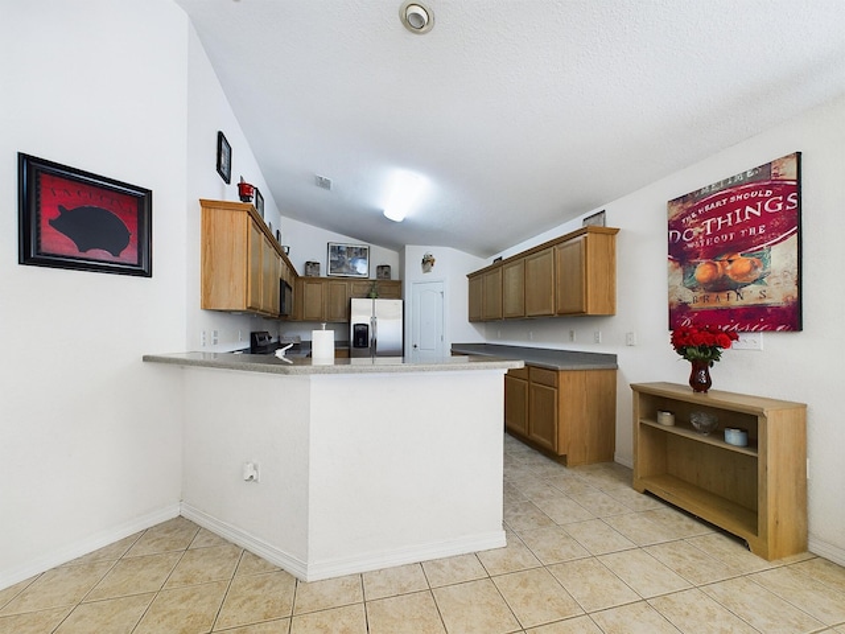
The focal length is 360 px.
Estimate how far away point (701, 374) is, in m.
2.332
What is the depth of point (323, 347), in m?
1.882
